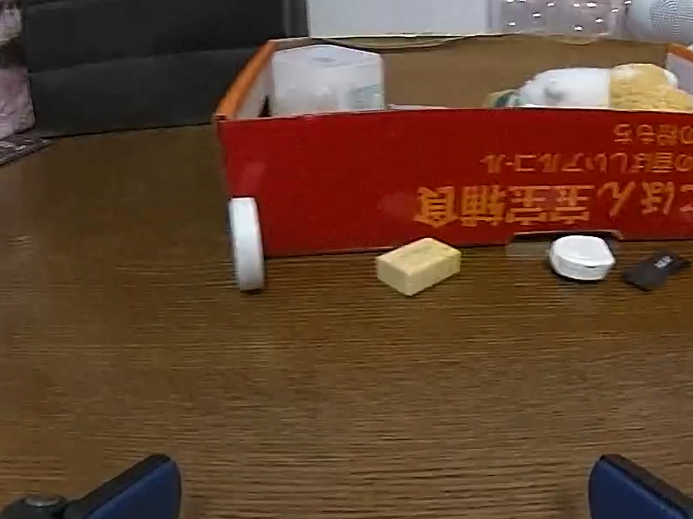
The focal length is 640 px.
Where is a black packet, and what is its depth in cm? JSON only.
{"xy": [656, 271], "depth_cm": 27.5}
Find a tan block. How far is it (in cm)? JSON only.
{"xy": [416, 264], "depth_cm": 27.1}
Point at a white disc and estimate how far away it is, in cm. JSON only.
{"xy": [247, 243], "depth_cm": 25.6}
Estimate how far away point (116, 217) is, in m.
0.35
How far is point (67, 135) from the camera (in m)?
0.52
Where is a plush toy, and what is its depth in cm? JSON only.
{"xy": [597, 88], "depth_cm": 41.4}
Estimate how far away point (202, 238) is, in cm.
32.5
